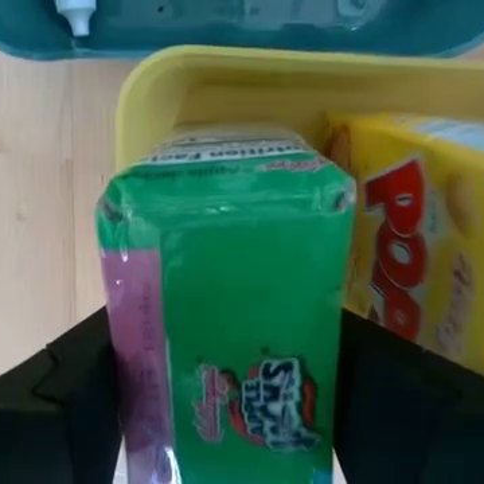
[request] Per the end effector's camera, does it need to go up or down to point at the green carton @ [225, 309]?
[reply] Up
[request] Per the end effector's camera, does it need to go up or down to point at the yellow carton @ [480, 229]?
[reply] Up
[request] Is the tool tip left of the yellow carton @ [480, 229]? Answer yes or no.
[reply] Yes
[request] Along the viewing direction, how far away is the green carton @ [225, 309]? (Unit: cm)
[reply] 7.1cm
